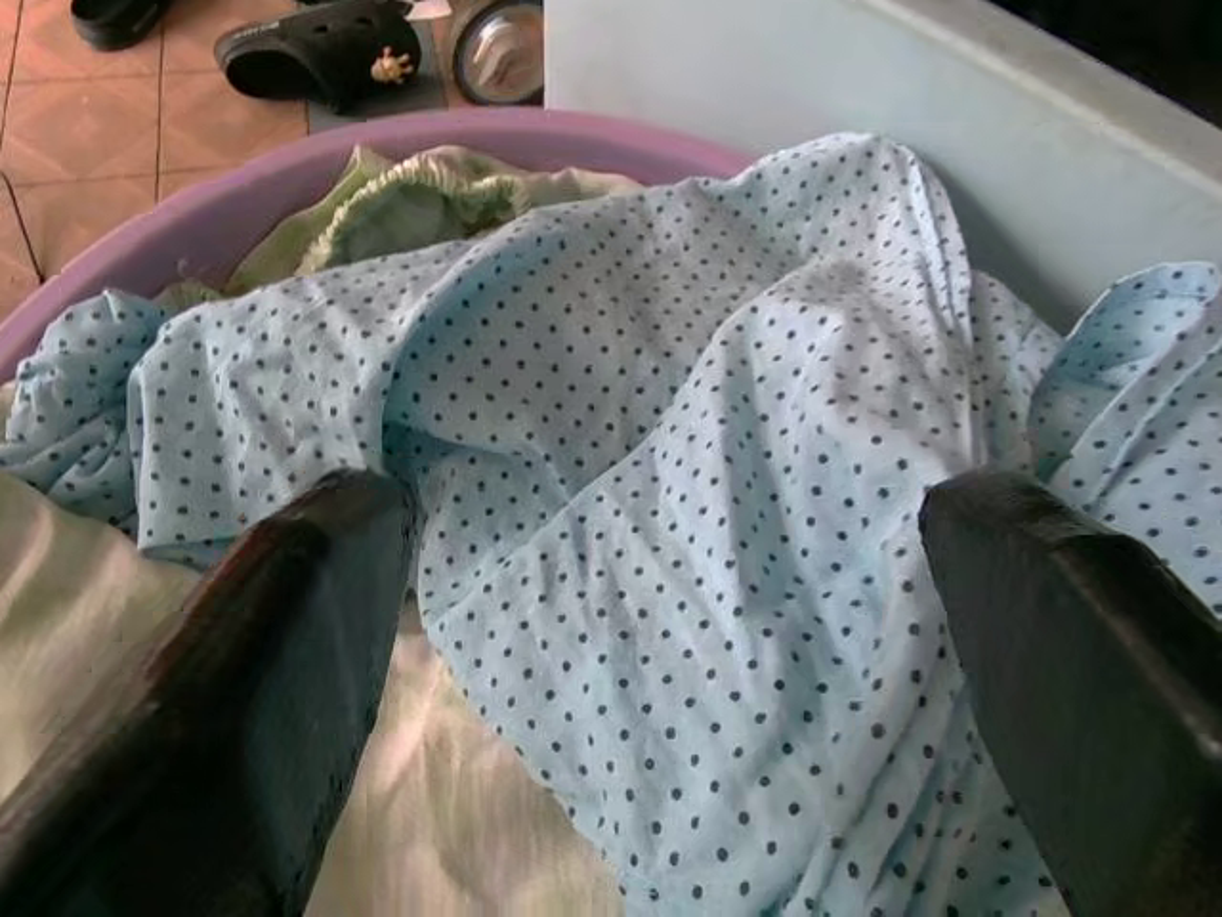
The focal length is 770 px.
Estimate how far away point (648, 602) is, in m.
0.157
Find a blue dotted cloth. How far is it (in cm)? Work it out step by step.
Location: (726, 480)
Endpoints: (610, 199), (610, 862)
Size in pixels = 862 - 199 = 663 px
Physical size ≈ 15.1 cm
Distance = focal length · physical size / size in pixels = 770 · 15.1 / 663 = 17.5 cm
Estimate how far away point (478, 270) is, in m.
0.161
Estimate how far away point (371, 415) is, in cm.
15.3
